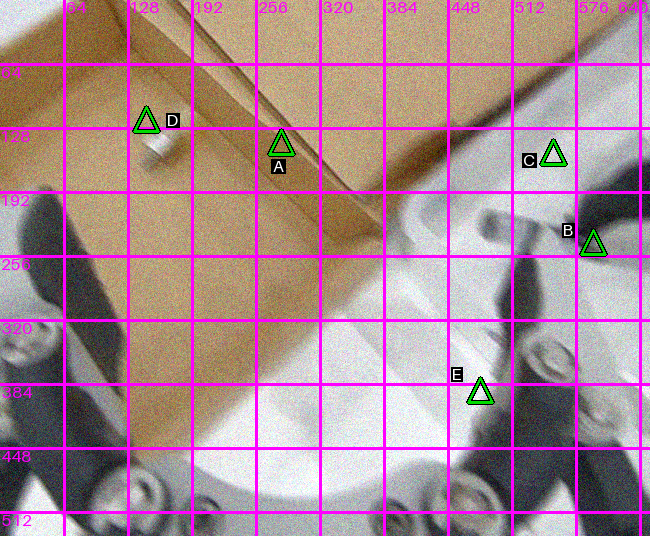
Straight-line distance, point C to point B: 15.6 cm.
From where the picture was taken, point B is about 21.3 cm away.
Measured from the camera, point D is 36.6 cm away.
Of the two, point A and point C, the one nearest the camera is point A.
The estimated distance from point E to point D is 32.6 cm.
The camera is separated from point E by 29.4 cm.
